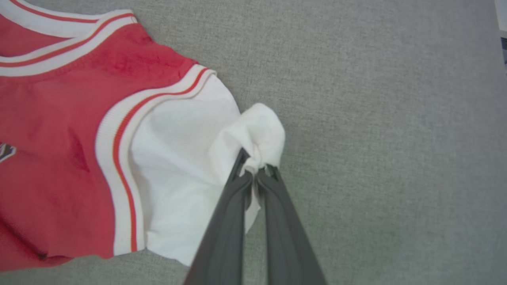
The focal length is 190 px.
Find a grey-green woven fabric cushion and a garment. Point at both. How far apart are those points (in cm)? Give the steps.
Grey-green woven fabric cushion: at (375, 73), depth ≈ 15.1 cm
Garment: at (141, 192), depth ≈ 12.2 cm
Difference across the image ≈ 18.9 cm
Depth difference = 15.1 - 12.2 = 2.9 cm
Straight-line distance = √(difference across the image² + depth difference²) = √(18.9² + 2.9²) = 19.1 cm
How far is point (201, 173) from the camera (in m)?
0.12
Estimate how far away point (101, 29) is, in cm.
13.5
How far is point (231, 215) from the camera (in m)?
0.07
